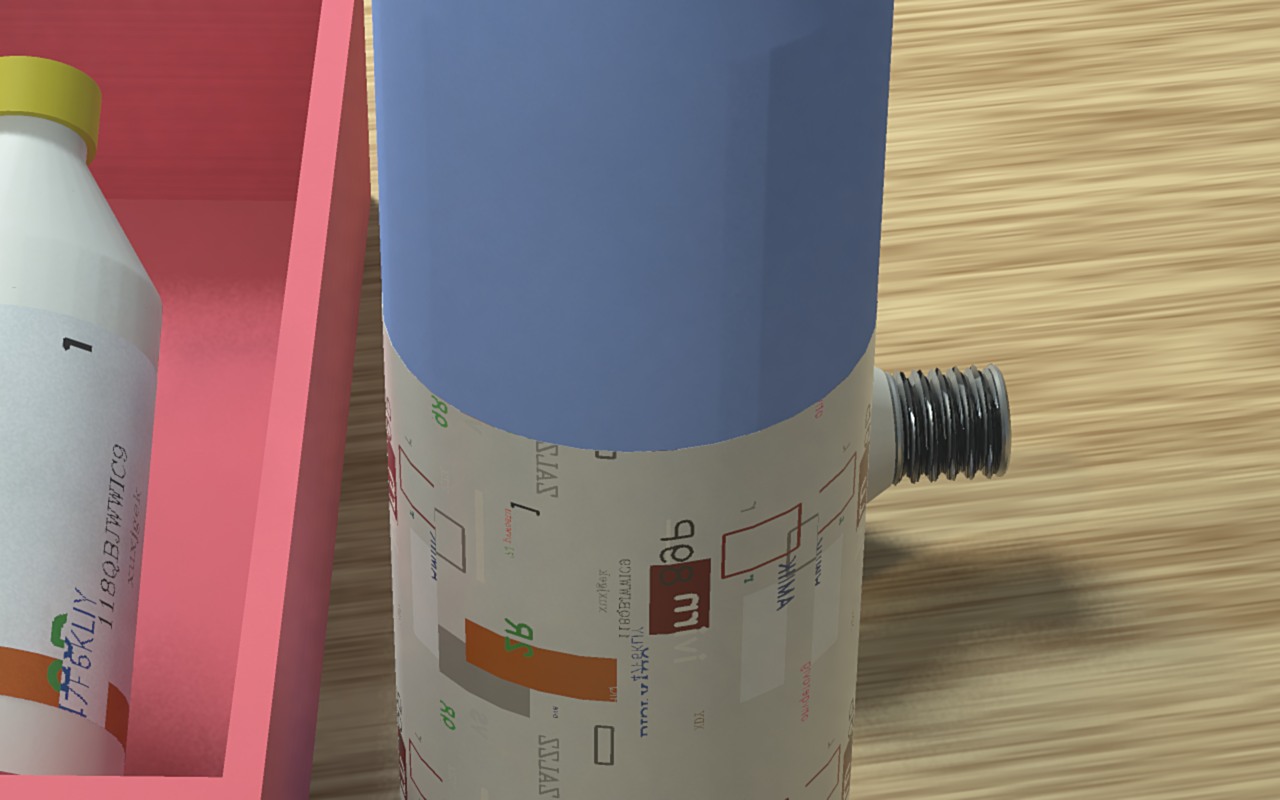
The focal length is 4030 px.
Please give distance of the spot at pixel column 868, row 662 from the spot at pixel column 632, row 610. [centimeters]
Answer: About 17.9 centimetres apart.
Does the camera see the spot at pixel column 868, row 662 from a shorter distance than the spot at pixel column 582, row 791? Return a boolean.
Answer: false
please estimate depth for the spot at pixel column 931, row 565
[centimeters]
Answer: It's about 89.9 centimetres away.
